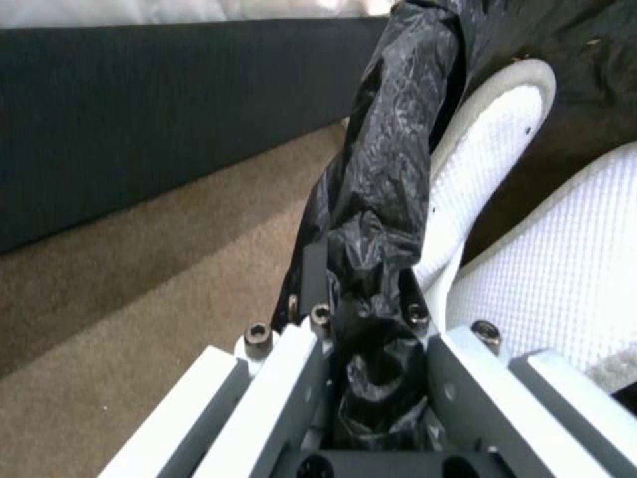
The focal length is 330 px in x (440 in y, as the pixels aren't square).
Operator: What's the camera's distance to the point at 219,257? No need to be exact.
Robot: 58 cm
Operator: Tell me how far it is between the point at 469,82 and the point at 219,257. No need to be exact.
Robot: 51 cm
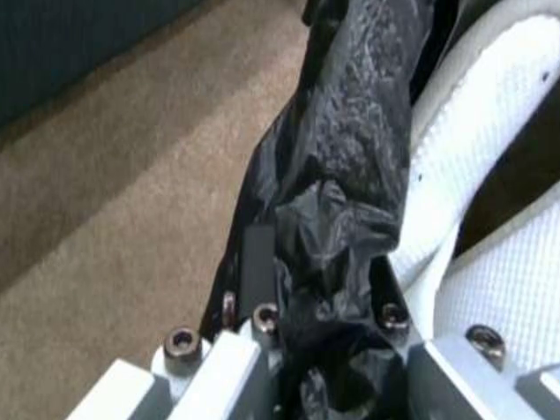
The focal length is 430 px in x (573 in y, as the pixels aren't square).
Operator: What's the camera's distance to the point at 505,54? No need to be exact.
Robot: 15 cm
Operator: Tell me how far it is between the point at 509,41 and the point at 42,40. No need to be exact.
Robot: 30 cm
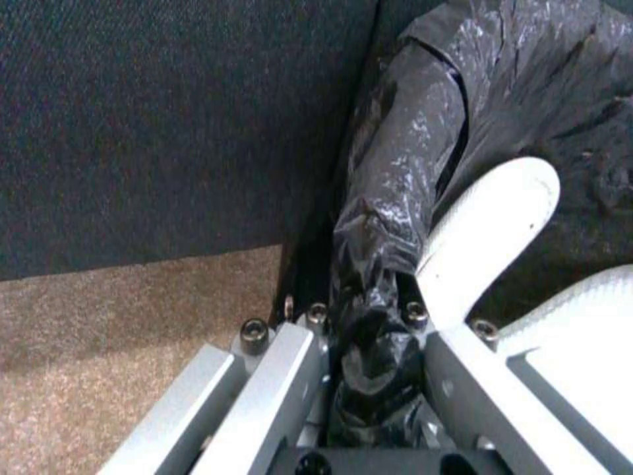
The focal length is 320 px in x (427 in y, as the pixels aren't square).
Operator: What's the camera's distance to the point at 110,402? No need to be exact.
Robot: 36 cm
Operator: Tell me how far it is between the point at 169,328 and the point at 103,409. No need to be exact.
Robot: 9 cm
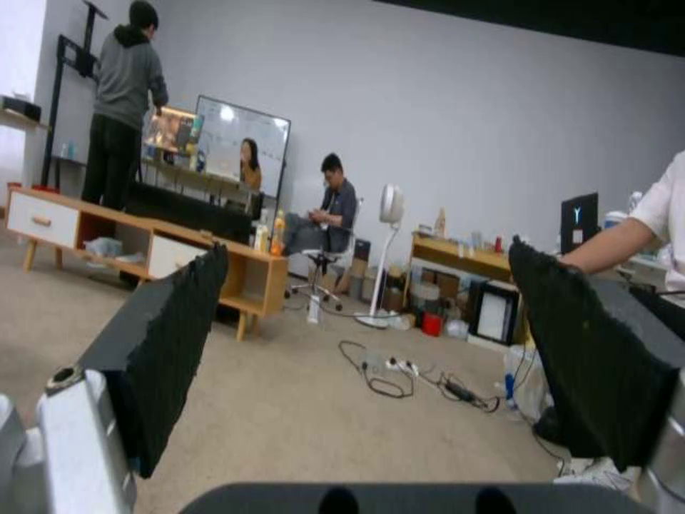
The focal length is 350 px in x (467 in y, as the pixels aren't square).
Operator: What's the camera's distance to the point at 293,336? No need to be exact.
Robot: 223 cm
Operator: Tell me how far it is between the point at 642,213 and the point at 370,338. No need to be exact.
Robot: 184 cm
